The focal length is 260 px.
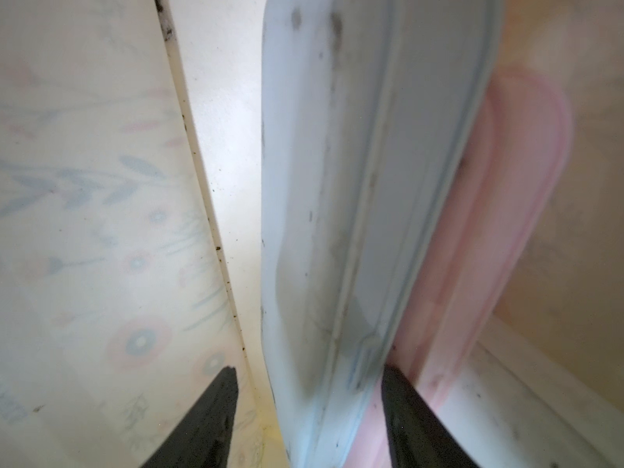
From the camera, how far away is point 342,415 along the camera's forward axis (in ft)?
0.338

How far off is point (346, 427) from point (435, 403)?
0.036 metres

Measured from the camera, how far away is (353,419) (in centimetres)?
10.4

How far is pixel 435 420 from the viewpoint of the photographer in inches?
2.72

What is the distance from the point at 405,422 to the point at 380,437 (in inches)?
1.85

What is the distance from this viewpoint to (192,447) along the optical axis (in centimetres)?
6.3

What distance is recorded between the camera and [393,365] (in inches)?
3.64

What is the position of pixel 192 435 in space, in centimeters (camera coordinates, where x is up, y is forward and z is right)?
(-4.6, 6.4, -2.9)

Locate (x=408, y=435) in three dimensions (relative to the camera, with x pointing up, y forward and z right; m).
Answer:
(-0.051, 0.072, 0.026)

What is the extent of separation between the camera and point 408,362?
0.301 ft

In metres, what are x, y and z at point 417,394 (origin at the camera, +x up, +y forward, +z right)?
(-0.044, 0.079, 0.031)

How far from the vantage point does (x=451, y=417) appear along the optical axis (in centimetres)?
10.6

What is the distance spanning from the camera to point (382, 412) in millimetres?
103

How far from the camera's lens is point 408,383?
0.273ft
